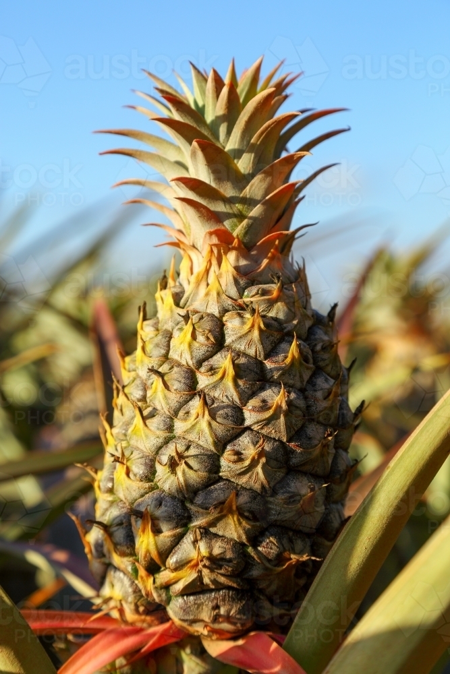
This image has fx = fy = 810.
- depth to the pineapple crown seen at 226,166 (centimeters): 41
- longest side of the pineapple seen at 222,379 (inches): 11
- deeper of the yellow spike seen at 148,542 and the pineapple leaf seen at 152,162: pineapple leaf
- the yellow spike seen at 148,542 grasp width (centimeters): 1
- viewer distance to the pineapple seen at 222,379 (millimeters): 385
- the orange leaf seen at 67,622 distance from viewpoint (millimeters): 408
